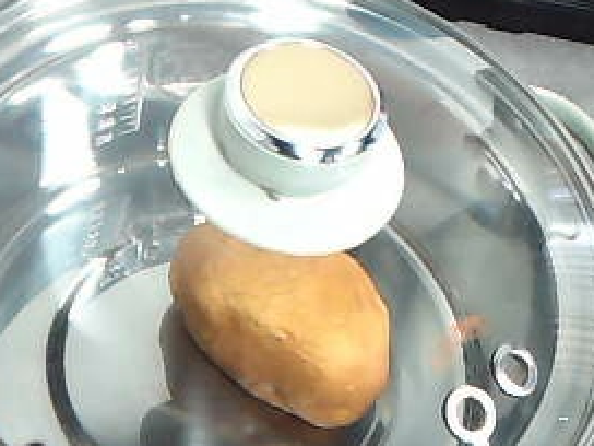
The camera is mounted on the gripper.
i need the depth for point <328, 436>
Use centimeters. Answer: 39.4 cm.
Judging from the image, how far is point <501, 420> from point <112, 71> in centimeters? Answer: 19.2 cm.
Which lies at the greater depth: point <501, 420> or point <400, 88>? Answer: Point <400, 88>.
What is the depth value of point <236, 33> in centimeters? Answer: 39.6 cm.
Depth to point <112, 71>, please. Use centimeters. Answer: 38.1 cm.
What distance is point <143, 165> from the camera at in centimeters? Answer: 40.9 cm.
